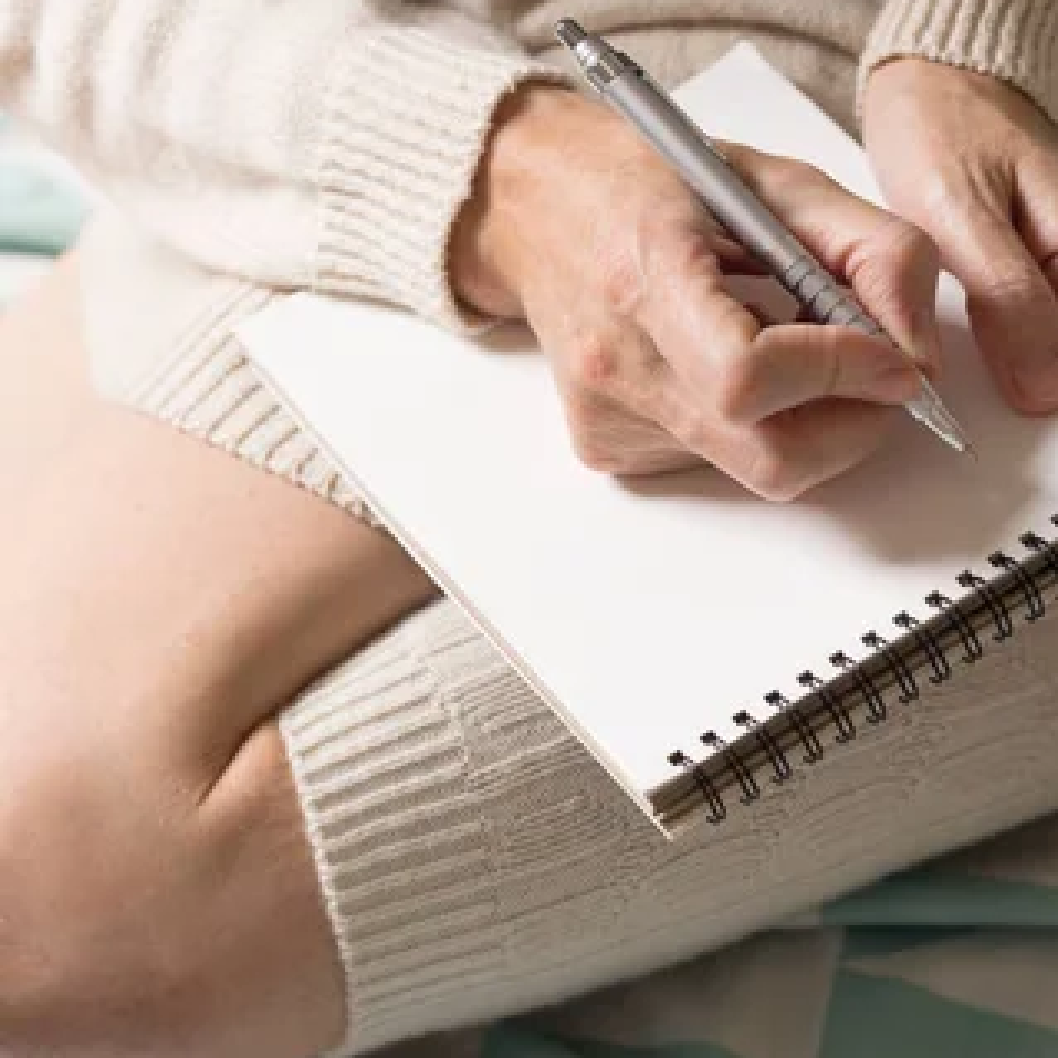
**Question:** The spiral notebook located at (711,562): more than 39 centimetres from the lens or not? Answer yes or no.
**Answer:** Yes.

**Question:** Determine whether the silver pen located at (734,200) is positioned at a distance of less than 60 centimetres from the camera. Answer yes or no.
**Answer:** No.

**Question:** Not the pixel distance, the real one: how far is the surface at (114,24) from the spiral wire binding located at (936,638)?
**Answer:** 31.8 centimetres.

